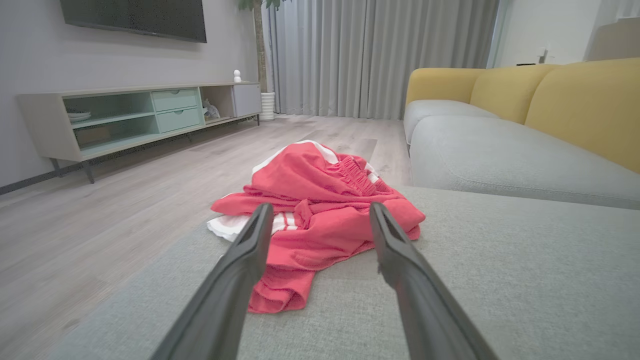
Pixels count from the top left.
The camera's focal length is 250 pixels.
Find the distance between the spot at (x=396, y=172) and the camera.
Answer:
approx. 156 centimeters
380 centimeters — is the low cabinet at (x=124, y=115) closer than that to the camera?
Answer:
yes
i need the depth for the spot at (x=387, y=264)
Answer:
approx. 8 centimeters
Could you estimate how far the spot at (x=200, y=110) is from the camera?
Answer:
approx. 204 centimeters
Depth to the spot at (x=248, y=119), please.
Answer:
approx. 319 centimeters
